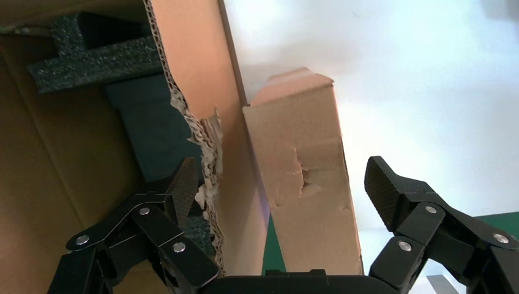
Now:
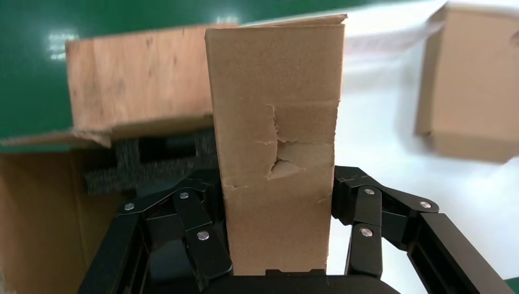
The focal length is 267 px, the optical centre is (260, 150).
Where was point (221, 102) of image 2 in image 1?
moved
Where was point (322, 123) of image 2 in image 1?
moved
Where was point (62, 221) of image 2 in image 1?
[4, 125]
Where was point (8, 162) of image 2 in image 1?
out of view
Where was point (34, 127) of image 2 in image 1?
out of view
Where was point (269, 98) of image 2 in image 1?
moved
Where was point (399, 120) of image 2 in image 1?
out of view
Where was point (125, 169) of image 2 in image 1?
[70, 58]
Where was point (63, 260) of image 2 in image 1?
[18, 169]
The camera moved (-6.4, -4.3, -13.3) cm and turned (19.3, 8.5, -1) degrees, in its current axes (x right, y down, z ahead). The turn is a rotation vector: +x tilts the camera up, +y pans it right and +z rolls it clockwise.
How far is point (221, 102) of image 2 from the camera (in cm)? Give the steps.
Match in image 1: it moved, so can't triangulate
Estimated depth: about 11.5 cm
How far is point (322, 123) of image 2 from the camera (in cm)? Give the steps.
Match in image 1: it moved, so can't triangulate
Estimated depth: about 11.9 cm
